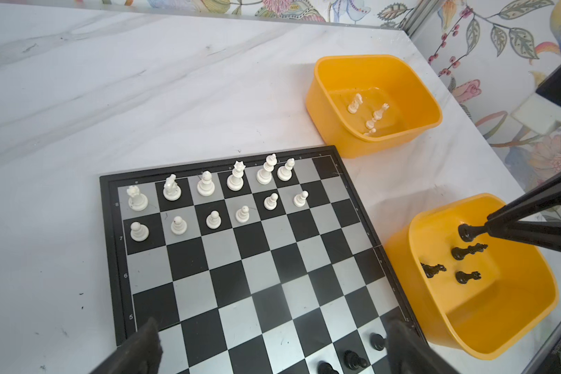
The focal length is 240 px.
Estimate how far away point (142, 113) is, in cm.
32.1
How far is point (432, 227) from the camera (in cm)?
39.4
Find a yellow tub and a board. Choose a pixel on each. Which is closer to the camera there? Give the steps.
Yellow tub: at (376, 76), depth ≈ 47.9 cm
Board: at (269, 294), depth ≈ 25.6 cm
Compare the depths: 25.6 < 47.9
Answer: board
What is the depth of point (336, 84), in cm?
44.8
